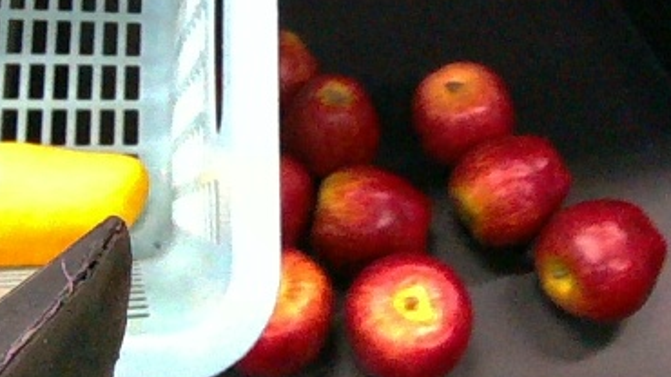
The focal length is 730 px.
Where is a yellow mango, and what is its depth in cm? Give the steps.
Location: (20, 200)
Opposite edges: (21, 144), (21, 265)
Size in pixels = 265 - 144 = 121 px
True size ≈ 6.0 cm
Depth = focal length · true size / size in pixels = 730 · 6.0 / 121 = 36.2 cm
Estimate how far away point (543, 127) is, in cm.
57.7
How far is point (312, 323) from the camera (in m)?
0.421
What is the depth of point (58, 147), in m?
0.382
